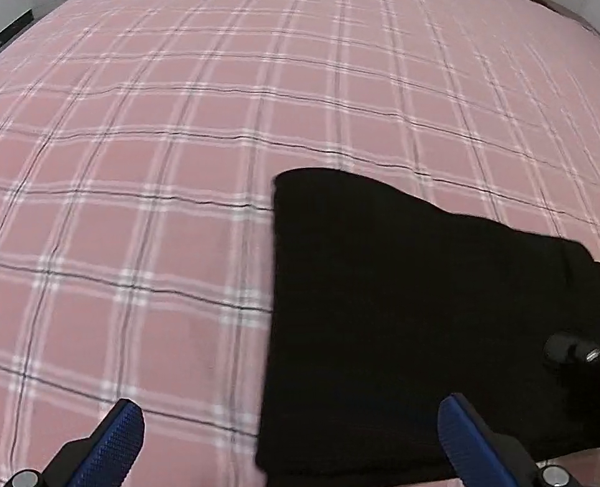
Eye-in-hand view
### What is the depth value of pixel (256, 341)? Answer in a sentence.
It's about 0.267m away.

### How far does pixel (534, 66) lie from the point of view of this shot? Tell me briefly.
0.655m, roughly.

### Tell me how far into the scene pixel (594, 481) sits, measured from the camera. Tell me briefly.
About 0.217m.

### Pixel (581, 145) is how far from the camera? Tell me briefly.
0.500m, roughly.

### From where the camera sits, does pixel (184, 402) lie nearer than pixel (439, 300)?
yes

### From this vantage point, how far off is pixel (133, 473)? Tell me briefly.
0.204m, roughly.

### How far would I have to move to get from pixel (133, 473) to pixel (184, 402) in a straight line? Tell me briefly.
Straight line: 0.063m.

